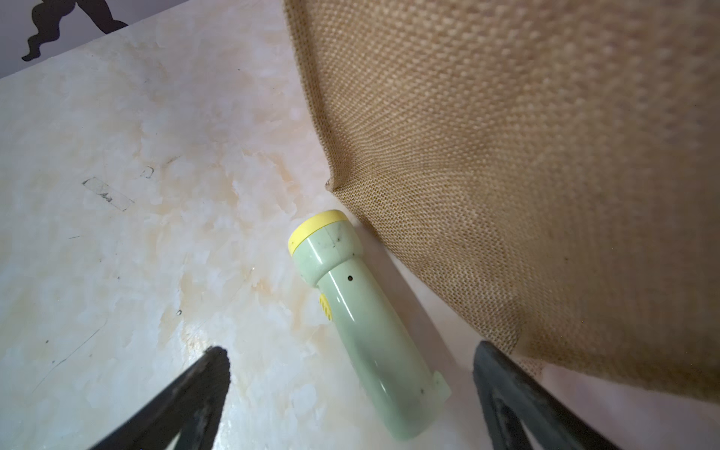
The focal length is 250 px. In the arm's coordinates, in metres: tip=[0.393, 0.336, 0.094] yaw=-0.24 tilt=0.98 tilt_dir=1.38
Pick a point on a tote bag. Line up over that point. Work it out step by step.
Tote bag: at (507, 156)
Spot straight below the gripper: (358, 362)
Gap right in the picture ≈ 0.054 m
Gap up in the picture ≈ 0.054 m
Picture right, in the arm's axes = (cos(yaw), sin(yaw)) = (cos(-0.24), sin(-0.24)) = (0.971, -0.238)
Picture up, in the arm's axes = (-sin(yaw), cos(yaw)) = (0.238, 0.971)
Move = gap right × picture right + gap up × picture up = 0.054 × (0.971, -0.238) + 0.054 × (0.238, 0.971) = (0.065, 0.040) m
Goal = tip + move = (0.393, 0.336) + (0.065, 0.040) = (0.458, 0.376) m
Distance to move = √(0.065² + 0.040²) = 0.076 m
Already lined up (within 0.02 m)? 0.076 ≥ 0.02, so no
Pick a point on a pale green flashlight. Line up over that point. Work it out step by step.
Pale green flashlight: at (362, 319)
Spot straight below the gripper: (358, 362)
Gap right in the picture ≈ 0.003 m
Gap up in the picture ≈ 0.020 m
Picture right, in the arm's axes = (cos(yaw), sin(yaw)) = (cos(-0.24), sin(-0.24)) = (0.971, -0.238)
Picture up, in the arm's axes = (-sin(yaw), cos(yaw)) = (0.238, 0.971)
Move = gap right × picture right + gap up × picture up = 0.003 × (0.971, -0.238) + 0.020 × (0.238, 0.971) = (0.008, 0.019) m
Goal = tip + move = (0.393, 0.336) + (0.008, 0.019) = (0.401, 0.355) m
Distance to move = √(0.008² + 0.019²) = 0.021 m
Already lined up (within 0.02 m)? 0.021 ≥ 0.02, so no
